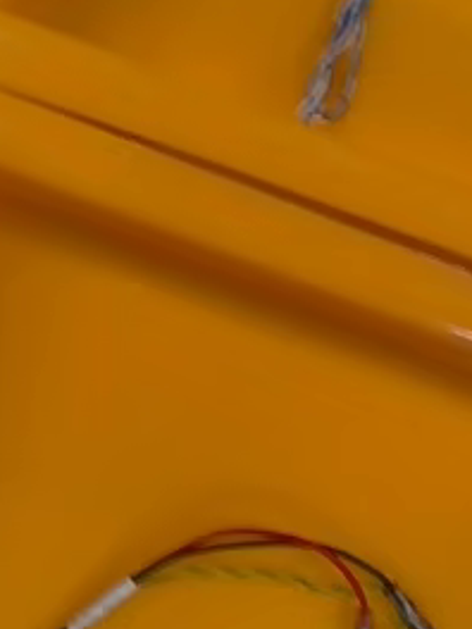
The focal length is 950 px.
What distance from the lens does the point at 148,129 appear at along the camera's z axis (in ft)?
0.671

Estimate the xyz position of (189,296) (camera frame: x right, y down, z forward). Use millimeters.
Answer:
(-13, -5, 271)

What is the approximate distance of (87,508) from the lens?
0.896 feet

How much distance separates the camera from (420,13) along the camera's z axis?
0.272 meters

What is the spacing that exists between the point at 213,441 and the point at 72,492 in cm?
4.3

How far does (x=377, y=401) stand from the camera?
0.279 meters

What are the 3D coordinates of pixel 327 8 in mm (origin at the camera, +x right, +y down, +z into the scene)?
(27, -89, 270)

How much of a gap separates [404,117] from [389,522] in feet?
0.394

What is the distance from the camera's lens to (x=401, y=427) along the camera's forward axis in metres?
0.281

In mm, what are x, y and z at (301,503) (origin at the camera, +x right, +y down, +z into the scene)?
(19, 56, 279)

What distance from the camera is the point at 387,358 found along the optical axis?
27.9 cm

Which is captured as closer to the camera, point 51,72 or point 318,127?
point 51,72

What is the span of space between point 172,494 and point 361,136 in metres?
0.118

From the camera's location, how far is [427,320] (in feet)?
0.705

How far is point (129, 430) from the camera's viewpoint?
0.273m

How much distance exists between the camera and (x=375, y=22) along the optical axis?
0.271 m

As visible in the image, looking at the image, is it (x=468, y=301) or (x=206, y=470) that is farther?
(x=206, y=470)

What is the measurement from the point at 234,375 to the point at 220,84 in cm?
8.4

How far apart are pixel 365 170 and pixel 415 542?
0.416 ft

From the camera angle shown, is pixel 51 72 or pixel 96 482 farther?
pixel 96 482

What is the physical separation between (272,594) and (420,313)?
0.363 feet
